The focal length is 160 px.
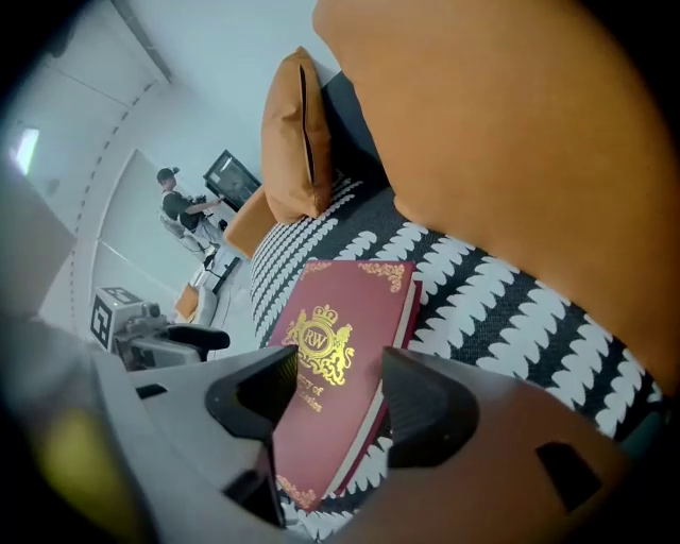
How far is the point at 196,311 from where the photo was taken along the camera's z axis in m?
1.883

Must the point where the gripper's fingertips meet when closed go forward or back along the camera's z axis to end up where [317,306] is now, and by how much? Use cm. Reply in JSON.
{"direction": "forward", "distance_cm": 8.1}

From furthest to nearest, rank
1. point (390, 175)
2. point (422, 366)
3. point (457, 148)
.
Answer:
point (390, 175) → point (457, 148) → point (422, 366)

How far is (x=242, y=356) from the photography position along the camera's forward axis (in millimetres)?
64

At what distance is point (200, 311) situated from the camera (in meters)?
1.792

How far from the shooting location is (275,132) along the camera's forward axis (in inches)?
12.19

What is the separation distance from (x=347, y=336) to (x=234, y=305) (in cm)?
200.2

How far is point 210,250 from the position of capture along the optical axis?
226.9 cm

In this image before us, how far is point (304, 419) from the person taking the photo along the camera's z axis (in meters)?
0.119

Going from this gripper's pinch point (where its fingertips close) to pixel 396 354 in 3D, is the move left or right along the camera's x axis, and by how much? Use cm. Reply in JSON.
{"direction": "right", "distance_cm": 3.7}

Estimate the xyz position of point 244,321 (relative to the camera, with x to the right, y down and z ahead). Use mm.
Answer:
(-885, 467, 1347)

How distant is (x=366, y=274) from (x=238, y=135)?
260.0 centimetres

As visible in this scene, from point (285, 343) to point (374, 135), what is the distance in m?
0.297

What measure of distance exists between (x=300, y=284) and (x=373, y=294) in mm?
118

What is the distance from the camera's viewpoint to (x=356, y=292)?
0.166 meters

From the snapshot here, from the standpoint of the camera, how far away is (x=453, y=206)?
152 millimetres

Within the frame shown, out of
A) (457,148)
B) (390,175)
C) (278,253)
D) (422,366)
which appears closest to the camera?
(422,366)

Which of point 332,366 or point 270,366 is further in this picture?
point 332,366

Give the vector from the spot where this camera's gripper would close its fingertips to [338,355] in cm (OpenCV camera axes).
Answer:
(0.6, 2.5, 3.4)

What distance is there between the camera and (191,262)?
2200mm

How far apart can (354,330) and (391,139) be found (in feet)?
0.716

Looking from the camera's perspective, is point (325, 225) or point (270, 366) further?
point (325, 225)

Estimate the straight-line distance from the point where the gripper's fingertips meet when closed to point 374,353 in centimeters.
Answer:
4.2

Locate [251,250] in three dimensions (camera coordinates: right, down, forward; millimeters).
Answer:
(-446, -107, 752)

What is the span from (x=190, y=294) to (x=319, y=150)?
283.5cm

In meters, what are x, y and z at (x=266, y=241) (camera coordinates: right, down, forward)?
(-0.312, -0.126, 0.644)
